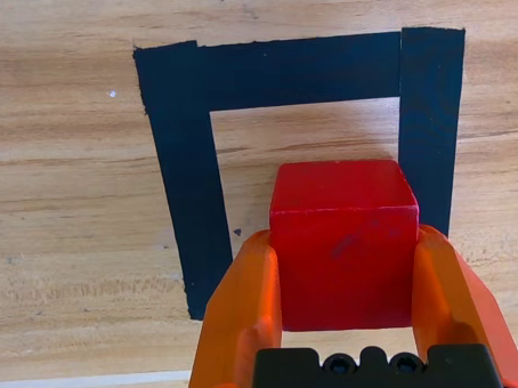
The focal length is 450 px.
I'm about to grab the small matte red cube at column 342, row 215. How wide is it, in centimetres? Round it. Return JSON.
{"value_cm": 4}
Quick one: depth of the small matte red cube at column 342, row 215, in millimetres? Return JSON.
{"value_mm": 120}
